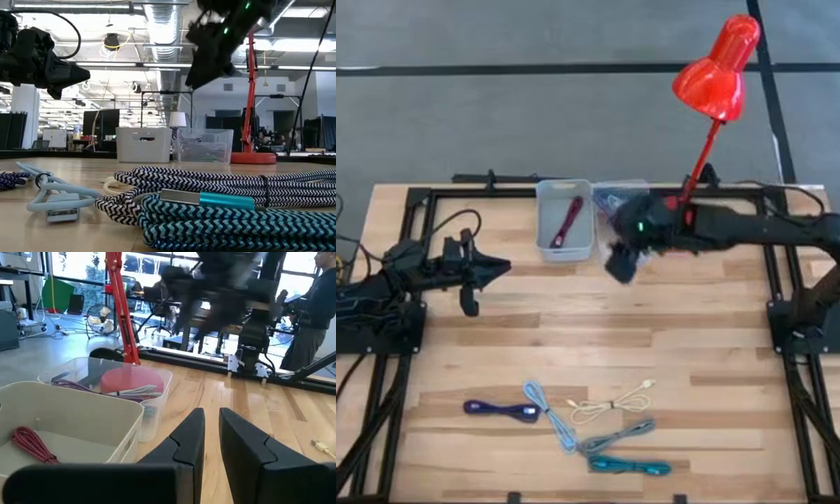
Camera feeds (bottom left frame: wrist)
**Question:** The spot at (209, 276) vs the spot at (36, 279): is the first one farther from the camera? Return a boolean.
**Answer:** False

**Question:** Does the spot at (18, 270) sit beyond the 200 inches mark from the camera? Return a boolean.
**Answer:** False

**Question:** Give me the depth of the spot at (124, 407).
**Answer:** Close to 12.6 inches.

